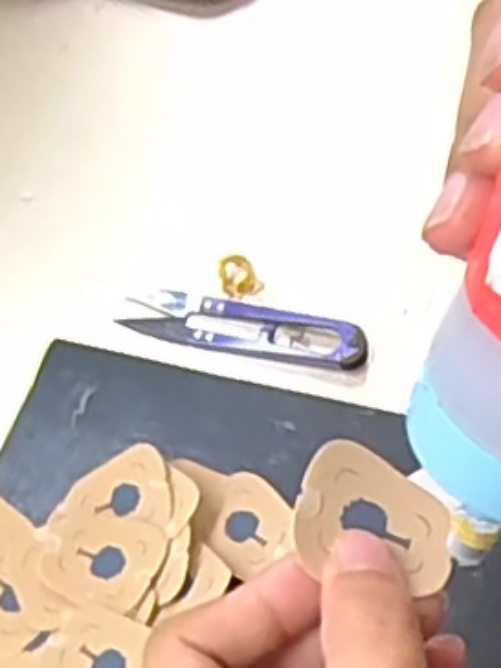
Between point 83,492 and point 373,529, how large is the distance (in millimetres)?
164

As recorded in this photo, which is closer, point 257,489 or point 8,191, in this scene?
point 257,489

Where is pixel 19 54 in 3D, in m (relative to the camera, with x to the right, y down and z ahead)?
(-0.106, -0.129, 0.510)

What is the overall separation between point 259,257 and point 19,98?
14.4 cm

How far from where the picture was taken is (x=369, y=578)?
0.21 metres

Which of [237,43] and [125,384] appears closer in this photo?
[125,384]

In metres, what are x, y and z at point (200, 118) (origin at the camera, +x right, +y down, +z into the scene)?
(-0.022, -0.096, 0.483)

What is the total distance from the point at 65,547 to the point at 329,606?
16.7 cm

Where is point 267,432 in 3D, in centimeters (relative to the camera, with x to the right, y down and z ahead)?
(0.6, 3.6, 38.3)

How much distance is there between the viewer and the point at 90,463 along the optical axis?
38.5cm

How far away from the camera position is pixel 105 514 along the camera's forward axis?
0.36m

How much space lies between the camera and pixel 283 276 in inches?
17.01

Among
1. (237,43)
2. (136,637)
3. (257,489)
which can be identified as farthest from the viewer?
(237,43)

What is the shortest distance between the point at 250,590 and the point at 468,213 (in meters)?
0.09

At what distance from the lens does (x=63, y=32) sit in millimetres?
513

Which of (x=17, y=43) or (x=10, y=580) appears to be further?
(x=17, y=43)

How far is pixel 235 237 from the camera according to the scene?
0.44 m

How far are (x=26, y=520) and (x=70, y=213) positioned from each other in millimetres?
148

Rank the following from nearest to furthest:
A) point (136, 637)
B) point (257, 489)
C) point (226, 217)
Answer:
point (136, 637), point (257, 489), point (226, 217)

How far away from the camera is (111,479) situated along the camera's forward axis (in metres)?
0.37

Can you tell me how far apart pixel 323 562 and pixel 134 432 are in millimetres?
173

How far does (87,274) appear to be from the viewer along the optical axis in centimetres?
44.8

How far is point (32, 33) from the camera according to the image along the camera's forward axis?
0.52m
